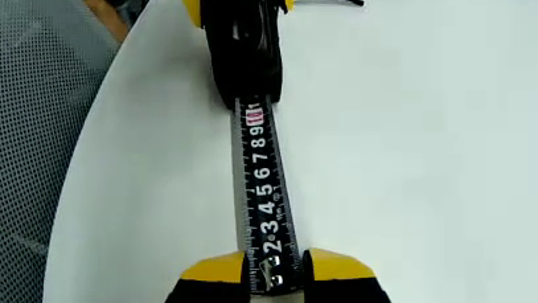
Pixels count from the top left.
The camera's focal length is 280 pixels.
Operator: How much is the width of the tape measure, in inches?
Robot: 0.9 inches
